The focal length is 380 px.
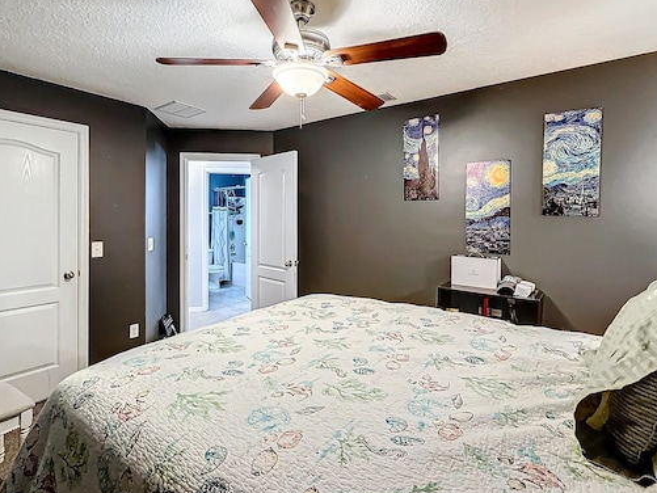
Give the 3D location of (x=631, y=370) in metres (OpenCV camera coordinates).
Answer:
(0.65, 0.26, 0.86)

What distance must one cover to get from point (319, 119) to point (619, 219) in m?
2.59

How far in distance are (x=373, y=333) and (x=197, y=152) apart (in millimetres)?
3133

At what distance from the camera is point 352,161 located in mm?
3651

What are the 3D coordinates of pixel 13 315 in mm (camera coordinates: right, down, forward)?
(-2161, 468, 2530)

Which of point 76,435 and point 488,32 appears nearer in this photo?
point 76,435

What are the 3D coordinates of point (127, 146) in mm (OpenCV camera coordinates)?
(-1728, -866, 3132)

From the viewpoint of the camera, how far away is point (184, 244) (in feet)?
13.4

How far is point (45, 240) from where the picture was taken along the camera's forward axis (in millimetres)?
2647

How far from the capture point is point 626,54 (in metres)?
2.30

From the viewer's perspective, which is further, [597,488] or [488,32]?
[488,32]

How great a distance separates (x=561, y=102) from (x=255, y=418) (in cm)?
276

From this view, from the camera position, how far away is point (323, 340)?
1.67 m

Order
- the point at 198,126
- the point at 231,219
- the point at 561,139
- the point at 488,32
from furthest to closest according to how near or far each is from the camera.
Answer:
the point at 231,219
the point at 198,126
the point at 561,139
the point at 488,32

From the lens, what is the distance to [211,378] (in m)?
1.25

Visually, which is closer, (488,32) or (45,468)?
(45,468)

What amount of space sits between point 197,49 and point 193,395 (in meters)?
1.86

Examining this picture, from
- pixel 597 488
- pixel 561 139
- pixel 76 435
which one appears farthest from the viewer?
pixel 561 139

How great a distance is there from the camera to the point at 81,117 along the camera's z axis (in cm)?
279

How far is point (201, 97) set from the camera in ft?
9.62

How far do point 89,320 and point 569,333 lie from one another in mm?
3226

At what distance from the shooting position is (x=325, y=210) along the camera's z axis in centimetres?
390

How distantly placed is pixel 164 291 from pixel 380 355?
10.8 feet
